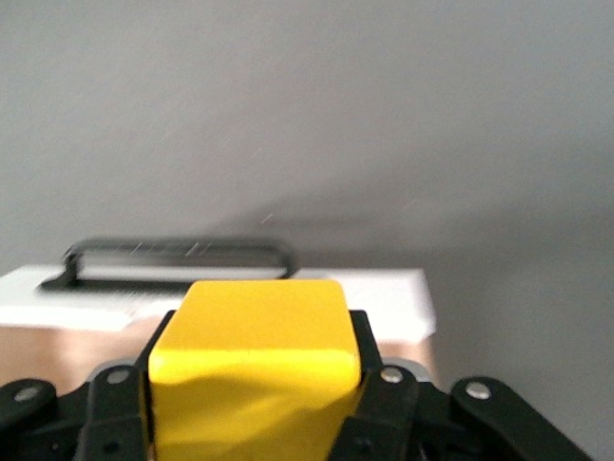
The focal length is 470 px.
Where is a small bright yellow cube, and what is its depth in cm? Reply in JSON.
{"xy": [255, 358], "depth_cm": 10.5}
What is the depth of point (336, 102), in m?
0.43
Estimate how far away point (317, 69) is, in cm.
42.3
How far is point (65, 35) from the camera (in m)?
0.45
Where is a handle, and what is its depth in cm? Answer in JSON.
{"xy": [272, 248], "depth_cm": 45.8}
